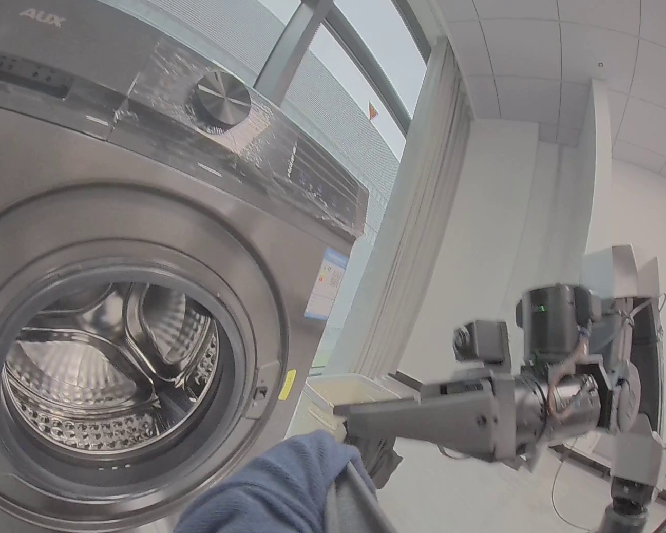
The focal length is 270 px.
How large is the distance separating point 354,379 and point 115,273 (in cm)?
97.6

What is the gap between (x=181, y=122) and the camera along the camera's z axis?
20.6 cm

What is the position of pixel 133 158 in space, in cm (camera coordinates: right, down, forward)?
(-16.6, -9.9, 18.7)

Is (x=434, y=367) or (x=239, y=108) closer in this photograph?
(x=239, y=108)

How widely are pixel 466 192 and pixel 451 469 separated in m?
2.311

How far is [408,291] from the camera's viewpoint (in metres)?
2.084

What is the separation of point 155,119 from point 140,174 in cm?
5.0

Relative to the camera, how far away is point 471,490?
0.911 meters

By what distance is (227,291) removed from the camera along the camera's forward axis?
298 mm

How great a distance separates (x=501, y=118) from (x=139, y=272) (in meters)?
3.276

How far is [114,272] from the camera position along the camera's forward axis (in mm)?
194

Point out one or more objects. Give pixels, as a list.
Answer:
- garment (266,503)

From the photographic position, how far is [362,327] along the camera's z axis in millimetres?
1642

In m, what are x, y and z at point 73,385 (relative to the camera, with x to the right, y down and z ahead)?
(-0.503, 0.212, 0.340)

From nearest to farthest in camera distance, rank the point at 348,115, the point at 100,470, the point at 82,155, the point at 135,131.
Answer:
the point at 82,155 < the point at 135,131 < the point at 100,470 < the point at 348,115

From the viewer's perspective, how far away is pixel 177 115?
0.201m

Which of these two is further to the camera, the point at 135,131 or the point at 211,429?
the point at 211,429

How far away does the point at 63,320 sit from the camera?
33.7 cm
